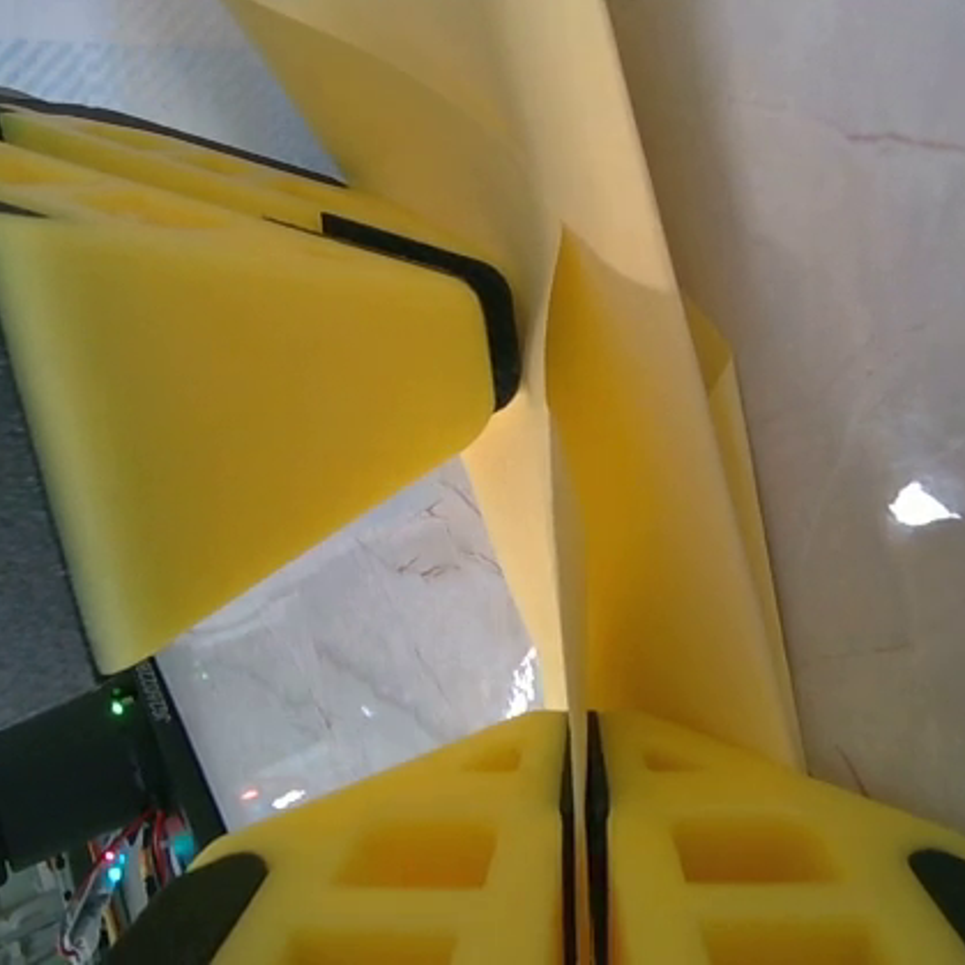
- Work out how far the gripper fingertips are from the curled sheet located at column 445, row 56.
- The gap is 3.0 inches.
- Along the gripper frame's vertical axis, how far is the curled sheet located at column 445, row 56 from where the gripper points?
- It's 2.5 inches up.
